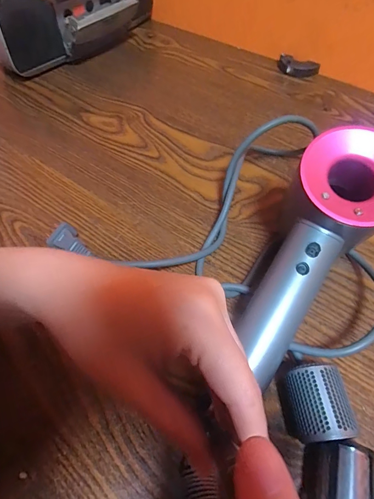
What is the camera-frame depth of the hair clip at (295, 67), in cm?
47.3
